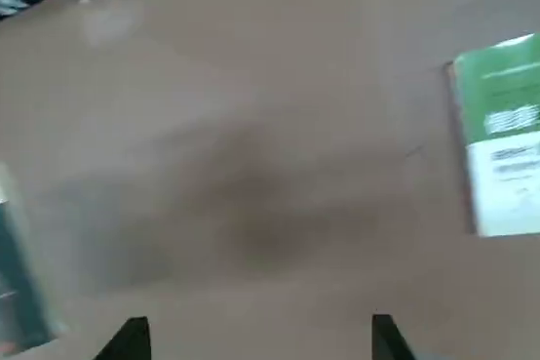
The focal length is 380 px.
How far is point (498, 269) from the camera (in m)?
0.537
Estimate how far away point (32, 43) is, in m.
0.749
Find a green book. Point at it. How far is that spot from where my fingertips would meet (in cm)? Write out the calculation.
Where the fingertips would meet: pixel (264, 317), depth ~ 15.6 cm
Green book: pixel (524, 90), depth ~ 44.9 cm
Forward = object depth - fingertip depth = 44.9 - 15.6 = 29.3 cm
Right of the fingertips ~ 29.6 cm
Down from the fingertips ~ -16.8 cm
Total distance = sqrt(forward**2 + right**2 + down**2) = sqrt(29.3**2 + 29.6**2 + (-16.8)**2) = 44.9 cm
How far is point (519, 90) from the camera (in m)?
0.451
